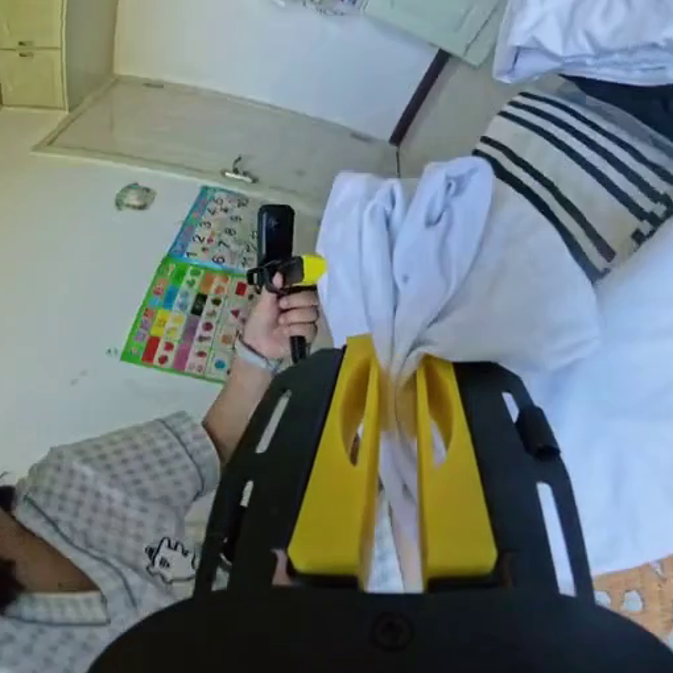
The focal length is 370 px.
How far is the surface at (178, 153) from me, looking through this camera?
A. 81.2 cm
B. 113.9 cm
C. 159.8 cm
C. 159.8 cm
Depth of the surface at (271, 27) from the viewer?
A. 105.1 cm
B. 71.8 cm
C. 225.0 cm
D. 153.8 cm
D. 153.8 cm
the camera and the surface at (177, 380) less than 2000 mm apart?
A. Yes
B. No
A. Yes
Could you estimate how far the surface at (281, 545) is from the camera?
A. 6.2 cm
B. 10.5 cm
A. 6.2 cm
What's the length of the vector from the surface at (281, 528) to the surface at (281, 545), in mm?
4 mm
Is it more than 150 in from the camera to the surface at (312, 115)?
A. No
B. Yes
A. No
